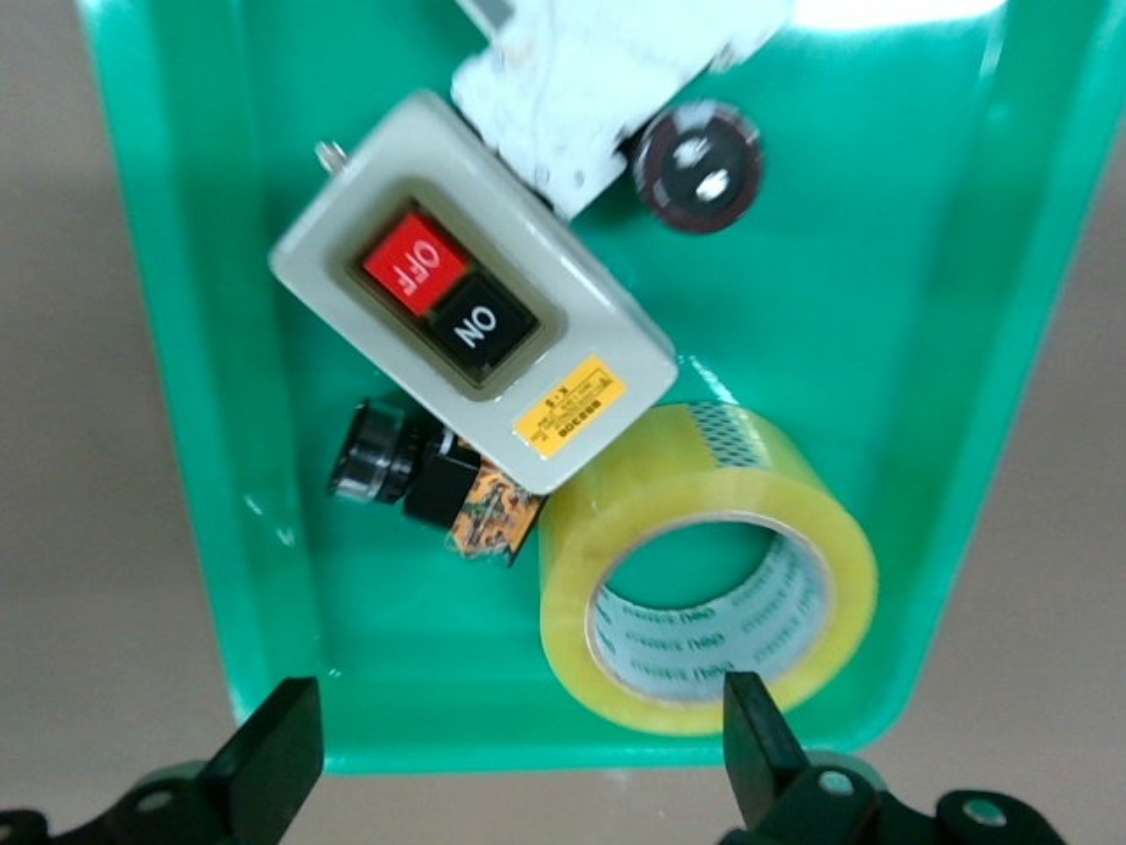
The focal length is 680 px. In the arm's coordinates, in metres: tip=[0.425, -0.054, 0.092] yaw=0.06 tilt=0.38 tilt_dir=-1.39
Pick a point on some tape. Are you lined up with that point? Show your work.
Tape: pixel (694, 465)
Spot straight below the gripper: (526, 524)
Offset right in the picture ≈ 0.051 m
Offset up in the picture ≈ 0.028 m
Picture right, in the arm's axes = (cos(yaw), sin(yaw)) = (cos(0.06), sin(0.06)) = (0.998, 0.060)
Picture up, in the arm's axes = (-sin(yaw), cos(yaw)) = (-0.060, 0.998)
Move = offset right × picture right + offset up × picture up = 0.051 × (0.998, 0.060) + 0.028 × (-0.060, 0.998) = (0.049, 0.031) m
Target = tip + move = (0.425, -0.054) + (0.049, 0.031) = (0.474, -0.023) m
Length of the move = √(0.049² + 0.031²) = 0.058 m
Lined up (within 0.02 m)? 0.058 ≥ 0.02, so no
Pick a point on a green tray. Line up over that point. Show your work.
Green tray: pixel (873, 307)
Spot straight below the gripper: (526, 524)
Offset right in the picture ≈ 0.119 m
Offset up in the picture ≈ 0.062 m
Picture right, in the arm's axes = (cos(yaw), sin(yaw)) = (cos(0.06), sin(0.06)) = (0.998, 0.060)
Picture up, in the arm's axes = (-sin(yaw), cos(yaw)) = (-0.060, 0.998)
Move = offset right × picture right + offset up × picture up = 0.119 × (0.998, 0.060) + 0.062 × (-0.060, 0.998) = (0.115, 0.069) m
Target = tip + move = (0.425, -0.054) + (0.115, 0.069) = (0.540, 0.015) m
Length of the move = √(0.115² + 0.069²) = 0.134 m
Lined up before moving (within 0.02 m)? 0.134 ≥ 0.02, so no
